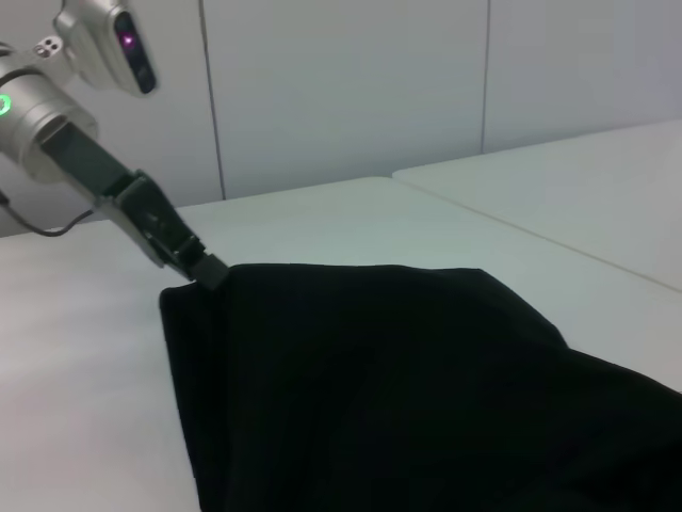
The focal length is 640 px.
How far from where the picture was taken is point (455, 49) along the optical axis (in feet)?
2.996

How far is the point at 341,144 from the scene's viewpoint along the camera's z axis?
0.896m

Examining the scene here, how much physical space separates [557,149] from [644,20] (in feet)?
0.860

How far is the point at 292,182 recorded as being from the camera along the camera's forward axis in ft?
2.903

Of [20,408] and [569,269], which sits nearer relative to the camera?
[20,408]

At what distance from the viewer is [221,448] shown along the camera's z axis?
329 millimetres

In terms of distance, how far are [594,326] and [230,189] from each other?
533 mm

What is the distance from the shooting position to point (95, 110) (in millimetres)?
759

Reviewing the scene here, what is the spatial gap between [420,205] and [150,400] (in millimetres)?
433

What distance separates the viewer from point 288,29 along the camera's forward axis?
81.2 cm

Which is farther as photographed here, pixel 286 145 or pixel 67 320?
pixel 286 145

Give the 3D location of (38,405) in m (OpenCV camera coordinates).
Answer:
(-0.187, 0.089, 0.395)

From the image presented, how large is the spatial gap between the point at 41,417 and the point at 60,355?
0.076 metres

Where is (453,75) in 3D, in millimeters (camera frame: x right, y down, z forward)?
(152, -261, 927)

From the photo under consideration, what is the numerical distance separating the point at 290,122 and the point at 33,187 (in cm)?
32.0

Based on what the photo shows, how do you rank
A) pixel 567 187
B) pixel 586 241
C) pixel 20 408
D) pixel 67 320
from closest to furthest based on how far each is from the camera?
pixel 20 408
pixel 67 320
pixel 586 241
pixel 567 187

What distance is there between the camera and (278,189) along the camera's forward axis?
0.879m

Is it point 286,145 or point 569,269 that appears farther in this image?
point 286,145

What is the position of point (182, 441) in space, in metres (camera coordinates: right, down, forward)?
(-0.090, 0.100, 0.356)

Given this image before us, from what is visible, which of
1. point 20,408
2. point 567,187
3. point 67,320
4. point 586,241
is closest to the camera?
point 20,408

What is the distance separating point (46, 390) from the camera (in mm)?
410

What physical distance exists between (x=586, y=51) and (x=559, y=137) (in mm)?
132

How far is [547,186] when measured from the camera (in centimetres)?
79.7
